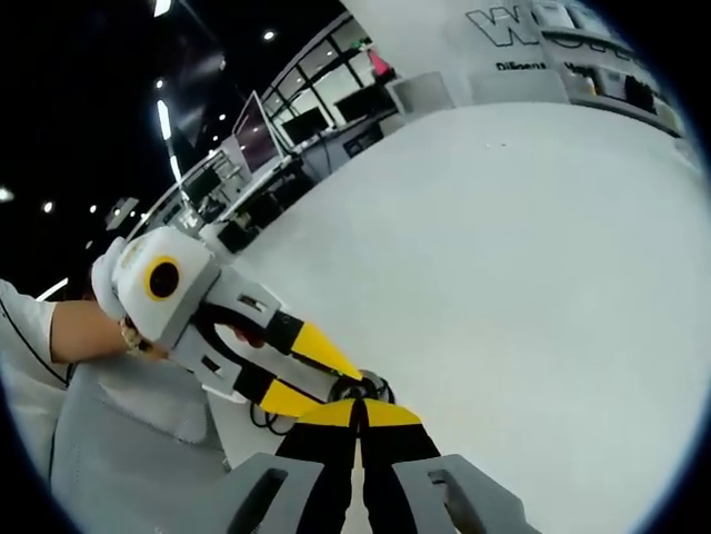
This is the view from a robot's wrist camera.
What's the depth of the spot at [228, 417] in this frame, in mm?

Around 188 millimetres.

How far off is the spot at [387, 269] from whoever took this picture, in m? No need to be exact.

Around 0.23 metres.

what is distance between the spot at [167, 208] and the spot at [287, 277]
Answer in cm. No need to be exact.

Around 547 centimetres.

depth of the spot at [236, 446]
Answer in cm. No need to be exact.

Around 16 centimetres.

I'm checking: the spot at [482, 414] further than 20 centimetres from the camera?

No.

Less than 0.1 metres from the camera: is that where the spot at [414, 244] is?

No.

